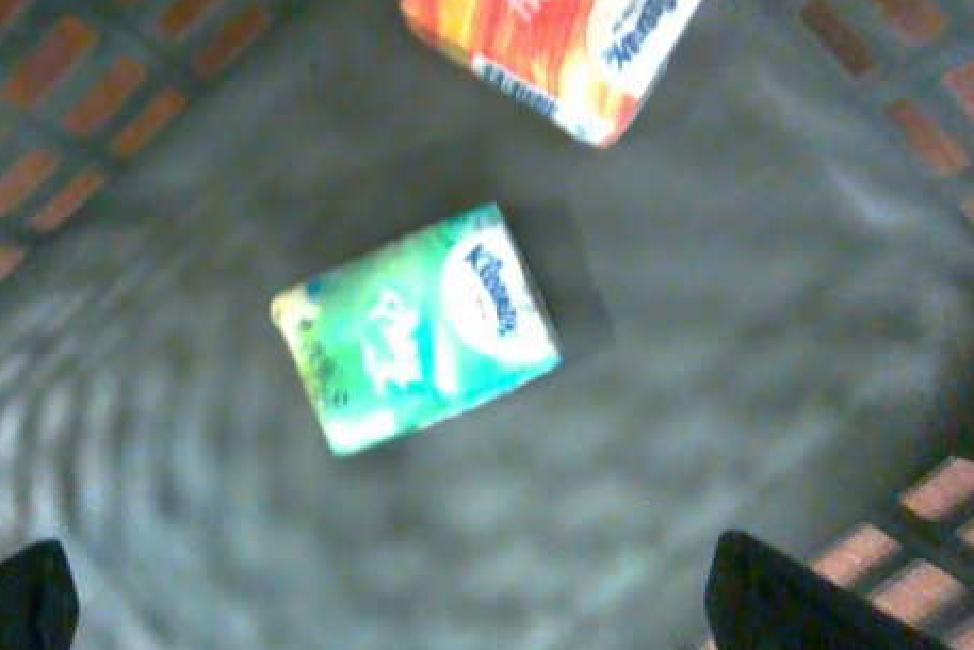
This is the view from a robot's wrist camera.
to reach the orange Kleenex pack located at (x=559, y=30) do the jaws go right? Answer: yes
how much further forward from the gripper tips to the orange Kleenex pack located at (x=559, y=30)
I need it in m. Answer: 0.137
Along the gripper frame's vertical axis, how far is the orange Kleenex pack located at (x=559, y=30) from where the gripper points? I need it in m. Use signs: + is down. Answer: -0.062
